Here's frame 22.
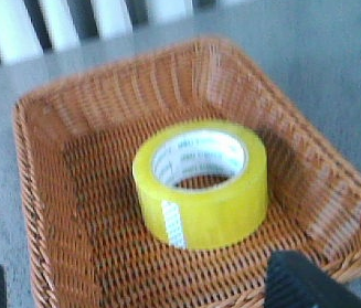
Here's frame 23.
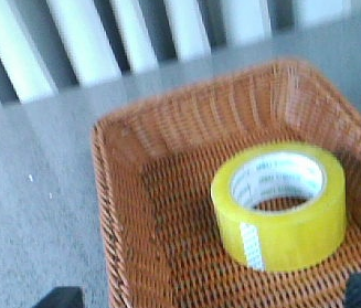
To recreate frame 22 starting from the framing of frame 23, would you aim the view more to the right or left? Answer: Right.
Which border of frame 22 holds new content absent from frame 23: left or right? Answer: Right.
